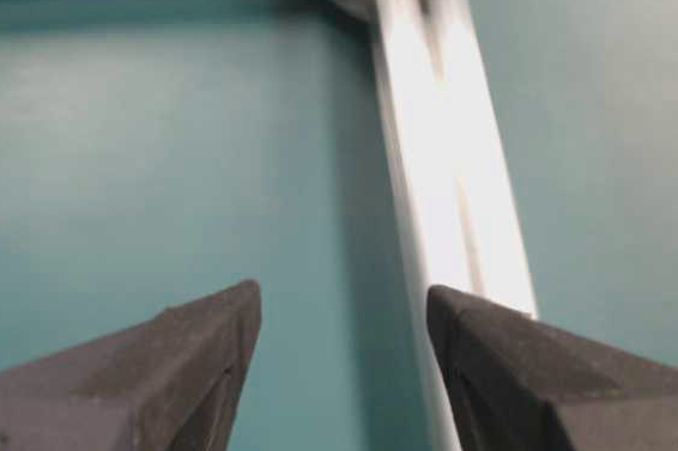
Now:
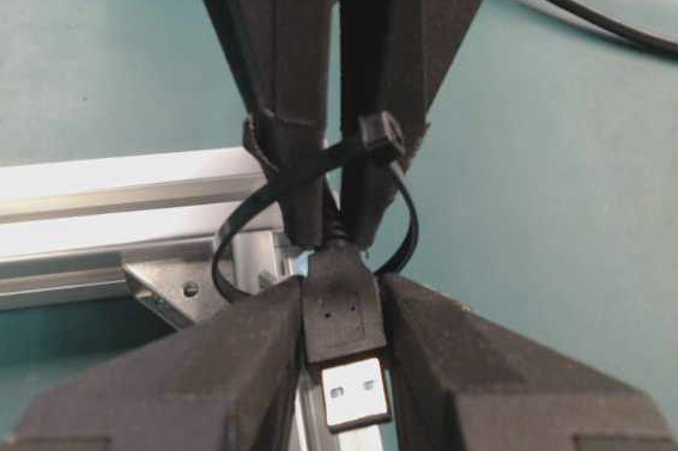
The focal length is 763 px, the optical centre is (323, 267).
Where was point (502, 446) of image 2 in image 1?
on the gripper
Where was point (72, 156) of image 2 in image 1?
out of view
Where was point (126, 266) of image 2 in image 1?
out of view
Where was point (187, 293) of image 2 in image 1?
out of view
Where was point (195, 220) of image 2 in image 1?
out of view
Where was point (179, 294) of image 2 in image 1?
out of view
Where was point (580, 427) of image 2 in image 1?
on the gripper
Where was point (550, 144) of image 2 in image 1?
out of view
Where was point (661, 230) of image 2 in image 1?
out of view
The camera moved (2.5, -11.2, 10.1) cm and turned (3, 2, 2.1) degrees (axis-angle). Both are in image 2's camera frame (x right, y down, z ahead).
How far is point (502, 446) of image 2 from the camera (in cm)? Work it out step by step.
In image 1: it moves with the camera, so can't triangulate
Depth by eye ≈ 8.6 cm
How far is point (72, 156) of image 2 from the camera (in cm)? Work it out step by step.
In image 1: out of view, so can't triangulate
Depth by eye ≈ 24.7 cm
